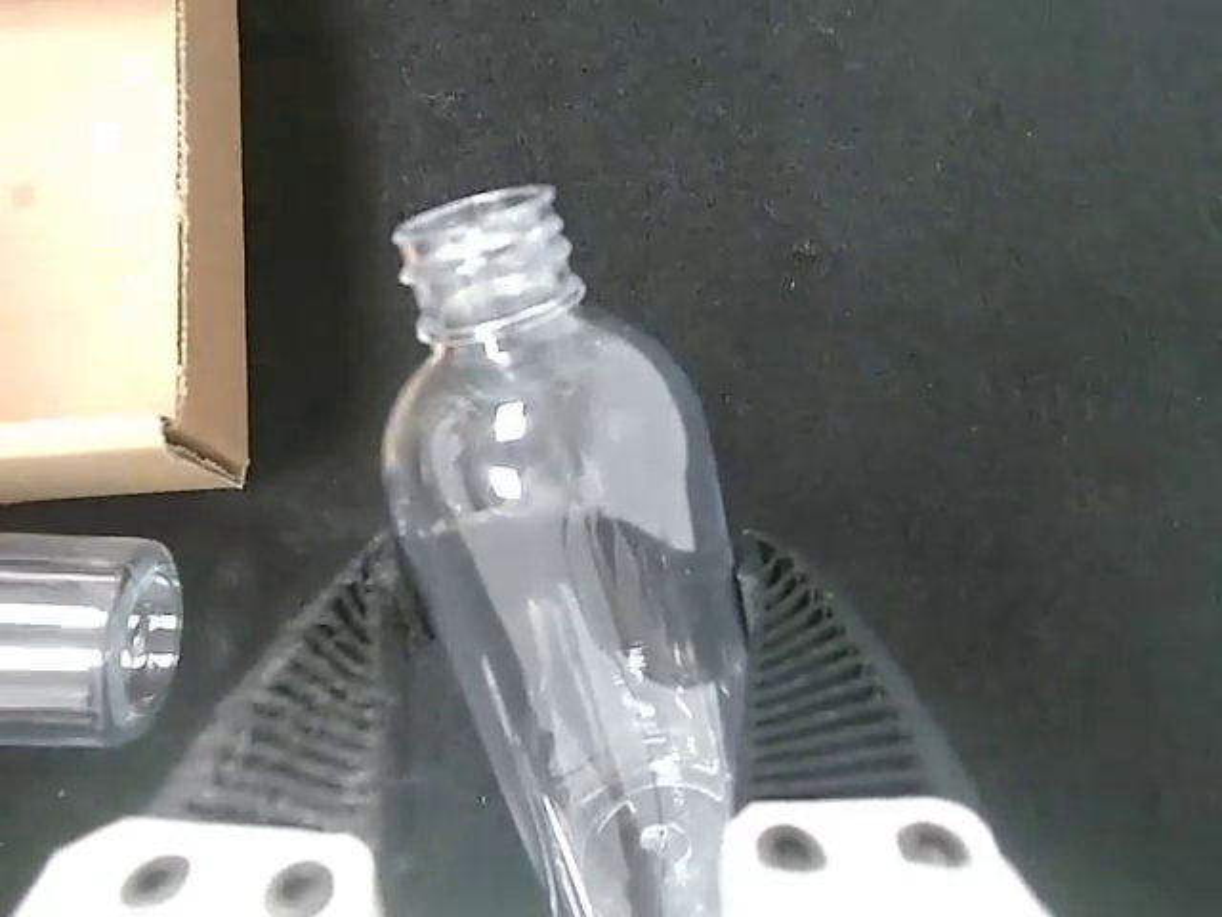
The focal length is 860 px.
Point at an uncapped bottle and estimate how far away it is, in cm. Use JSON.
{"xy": [79, 642], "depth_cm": 16.3}
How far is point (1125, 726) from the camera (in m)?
0.211
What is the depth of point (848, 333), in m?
0.224
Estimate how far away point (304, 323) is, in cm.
21.2
